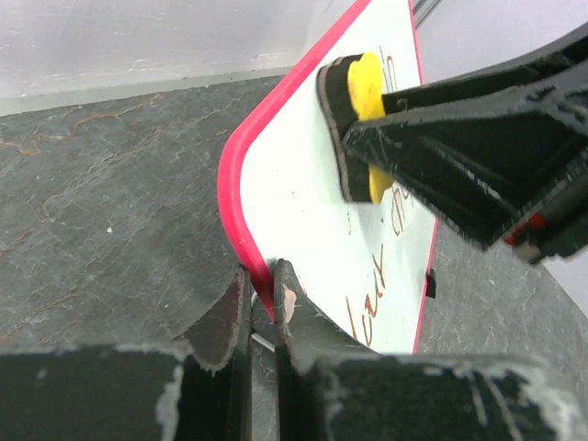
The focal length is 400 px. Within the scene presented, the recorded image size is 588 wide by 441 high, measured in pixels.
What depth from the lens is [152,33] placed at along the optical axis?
0.369m

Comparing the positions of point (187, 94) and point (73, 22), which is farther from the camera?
point (187, 94)

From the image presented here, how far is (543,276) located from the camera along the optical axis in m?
0.602

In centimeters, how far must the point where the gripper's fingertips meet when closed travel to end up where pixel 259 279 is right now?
2.2

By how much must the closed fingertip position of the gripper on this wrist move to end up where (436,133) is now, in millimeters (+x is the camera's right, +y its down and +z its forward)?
(70, -55, 18)

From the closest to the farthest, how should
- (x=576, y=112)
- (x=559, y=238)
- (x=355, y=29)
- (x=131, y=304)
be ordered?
(x=576, y=112) → (x=559, y=238) → (x=355, y=29) → (x=131, y=304)

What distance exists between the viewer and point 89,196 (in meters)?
0.303

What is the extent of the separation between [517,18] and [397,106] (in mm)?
511

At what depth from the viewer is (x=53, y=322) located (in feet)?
0.811

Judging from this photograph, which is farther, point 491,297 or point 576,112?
point 491,297

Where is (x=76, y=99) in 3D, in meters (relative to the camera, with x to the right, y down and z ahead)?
(-0.194, -0.108, 0.342)

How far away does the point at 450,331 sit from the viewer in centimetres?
43.8

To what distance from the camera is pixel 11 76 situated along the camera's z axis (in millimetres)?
308

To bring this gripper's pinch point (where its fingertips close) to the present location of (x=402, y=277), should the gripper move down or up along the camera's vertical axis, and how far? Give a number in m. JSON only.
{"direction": "down", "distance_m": 0.024}

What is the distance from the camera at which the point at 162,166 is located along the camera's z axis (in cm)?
35.2

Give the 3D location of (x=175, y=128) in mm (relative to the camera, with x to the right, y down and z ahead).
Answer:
(-117, -91, 383)

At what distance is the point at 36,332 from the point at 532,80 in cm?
30.0

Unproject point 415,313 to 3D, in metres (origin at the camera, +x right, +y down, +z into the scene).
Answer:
(0.101, 0.078, 0.337)

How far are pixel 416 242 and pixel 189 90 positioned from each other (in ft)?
0.915

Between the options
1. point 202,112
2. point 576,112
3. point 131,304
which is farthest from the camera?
point 202,112

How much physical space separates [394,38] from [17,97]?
308 millimetres

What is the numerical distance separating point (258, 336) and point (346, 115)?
12.5 centimetres

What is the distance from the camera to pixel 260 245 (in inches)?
5.30

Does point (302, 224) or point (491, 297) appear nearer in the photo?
point (302, 224)

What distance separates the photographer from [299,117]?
0.548 ft

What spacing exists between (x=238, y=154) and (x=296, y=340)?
0.227ft

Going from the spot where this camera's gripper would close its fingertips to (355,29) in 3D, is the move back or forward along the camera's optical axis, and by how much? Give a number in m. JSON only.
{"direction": "forward", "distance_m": 0.081}
